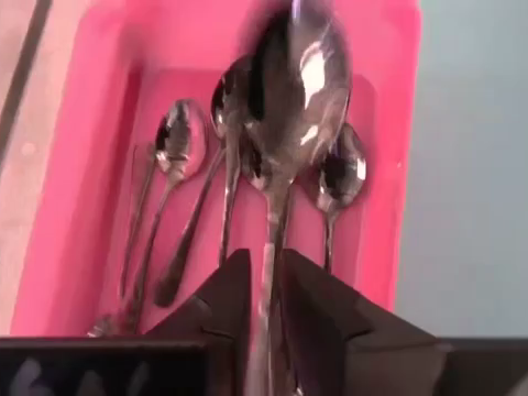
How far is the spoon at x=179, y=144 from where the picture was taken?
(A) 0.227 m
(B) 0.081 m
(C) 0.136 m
A
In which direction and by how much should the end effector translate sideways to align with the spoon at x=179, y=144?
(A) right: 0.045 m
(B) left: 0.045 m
B
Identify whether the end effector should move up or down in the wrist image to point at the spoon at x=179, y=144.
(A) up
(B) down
A
